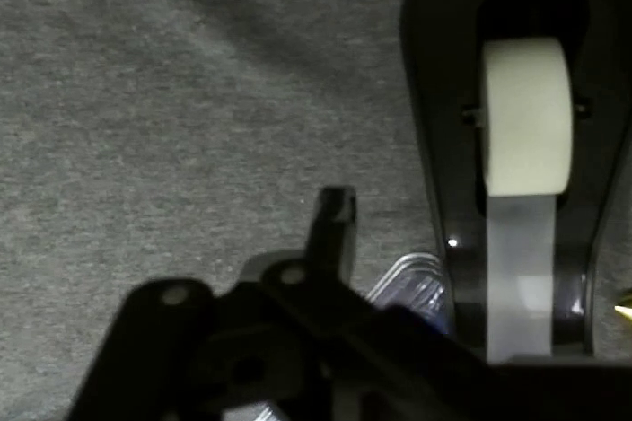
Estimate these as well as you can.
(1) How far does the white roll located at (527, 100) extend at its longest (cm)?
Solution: approx. 4.0 centimeters
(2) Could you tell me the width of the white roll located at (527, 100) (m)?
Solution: approx. 0.021 meters
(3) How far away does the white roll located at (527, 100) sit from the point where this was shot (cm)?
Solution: approx. 15.9 centimeters
